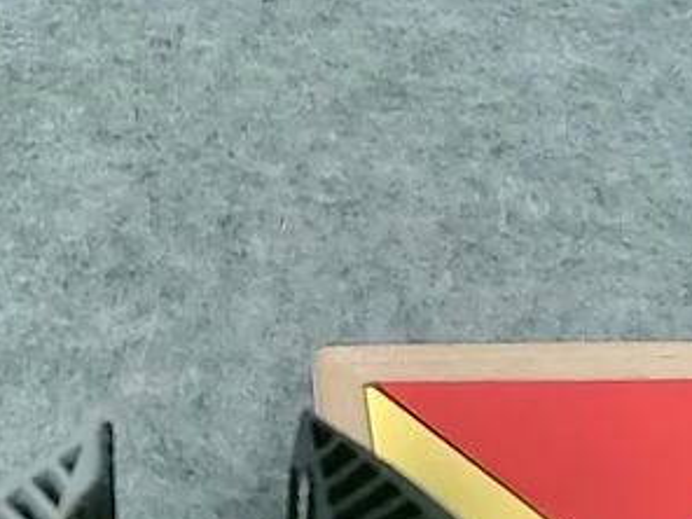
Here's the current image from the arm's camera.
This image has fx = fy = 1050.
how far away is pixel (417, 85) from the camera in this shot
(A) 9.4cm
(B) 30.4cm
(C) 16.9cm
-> (B) 30.4cm
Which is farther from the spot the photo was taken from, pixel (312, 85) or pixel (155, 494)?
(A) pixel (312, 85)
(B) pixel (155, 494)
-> (A) pixel (312, 85)
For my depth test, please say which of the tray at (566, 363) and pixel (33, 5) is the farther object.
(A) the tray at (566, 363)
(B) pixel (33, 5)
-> (B) pixel (33, 5)
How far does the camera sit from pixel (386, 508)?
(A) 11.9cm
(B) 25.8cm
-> (A) 11.9cm
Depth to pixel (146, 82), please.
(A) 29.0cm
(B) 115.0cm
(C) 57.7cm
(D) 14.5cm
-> (A) 29.0cm
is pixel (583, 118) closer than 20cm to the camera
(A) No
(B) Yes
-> (A) No
